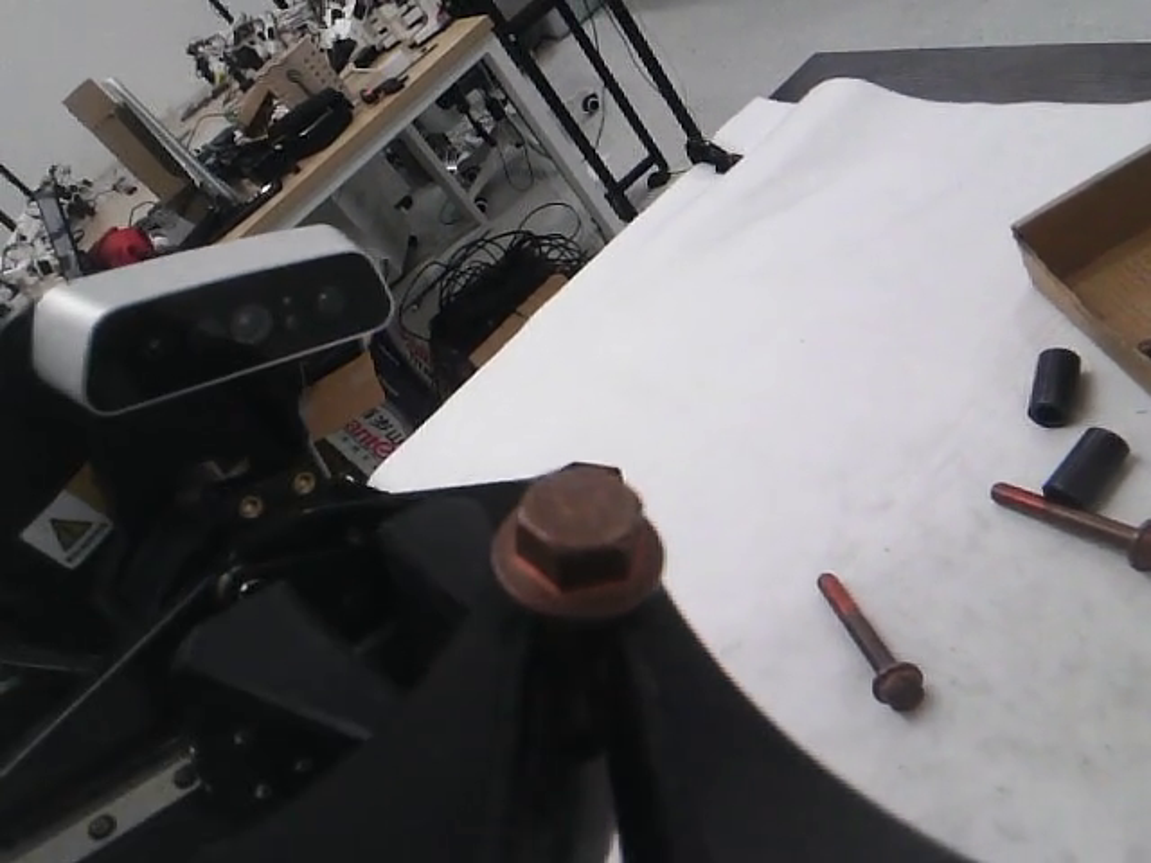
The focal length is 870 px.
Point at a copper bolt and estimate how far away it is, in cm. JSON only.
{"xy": [578, 552], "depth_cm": 10.0}
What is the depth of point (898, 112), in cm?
64.9
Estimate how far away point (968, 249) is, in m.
0.512
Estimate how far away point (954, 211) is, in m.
0.541
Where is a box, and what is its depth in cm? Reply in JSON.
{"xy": [1085, 247], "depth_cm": 44.6}
